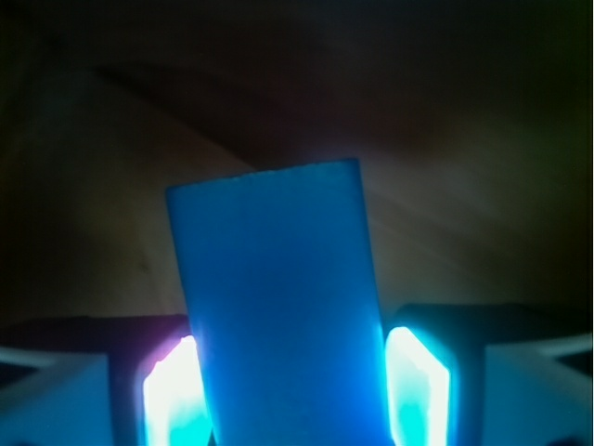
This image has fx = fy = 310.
how far away is the spot at pixel (488,212) from the camera in this shot
In cm, please. Use a full sentence.
The camera is separated from the spot at pixel (488,212) by 10.6 centimeters.
So how far away from us is the spot at pixel (430,208) in this picture in cm? Use a full sentence.
Seen from the camera, the spot at pixel (430,208) lies at a depth of 10.6 centimeters.
Would you say the spot at pixel (493,106) lies more than 4.4 centimeters from where the camera is?
Yep.
Could you estimate how far the spot at pixel (484,162) is from the camera in cm? Use a full sentence.
The camera is separated from the spot at pixel (484,162) by 10.5 centimeters.
